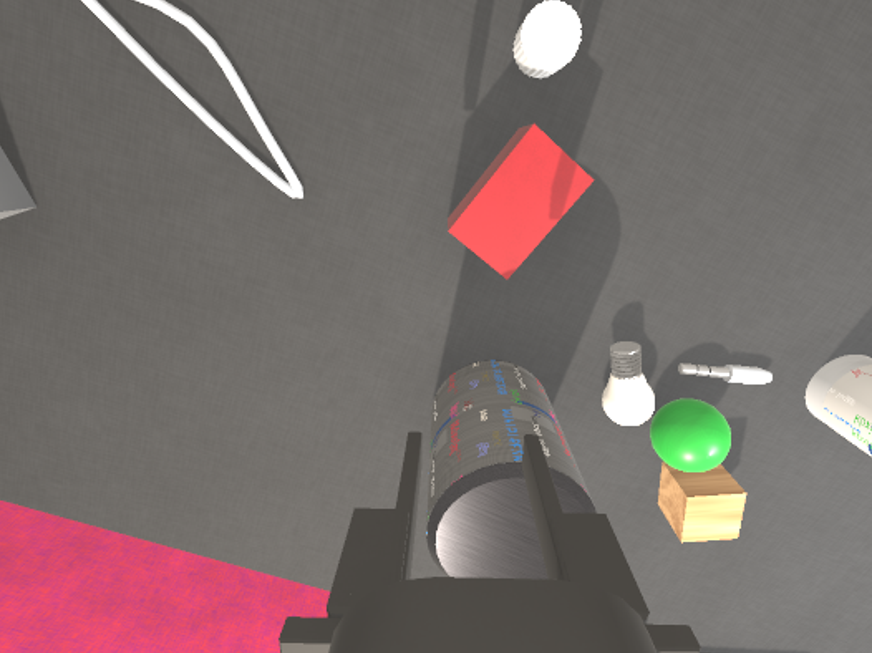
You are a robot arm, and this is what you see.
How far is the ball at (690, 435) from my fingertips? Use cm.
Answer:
roughly 15.6 cm
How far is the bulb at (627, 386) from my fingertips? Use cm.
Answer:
roughly 13.4 cm
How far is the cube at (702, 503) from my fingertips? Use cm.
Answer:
roughly 19.2 cm
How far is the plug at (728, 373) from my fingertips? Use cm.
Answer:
roughly 19.5 cm
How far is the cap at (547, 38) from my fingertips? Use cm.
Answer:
roughly 17.7 cm
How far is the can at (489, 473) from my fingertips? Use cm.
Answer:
roughly 2.1 cm
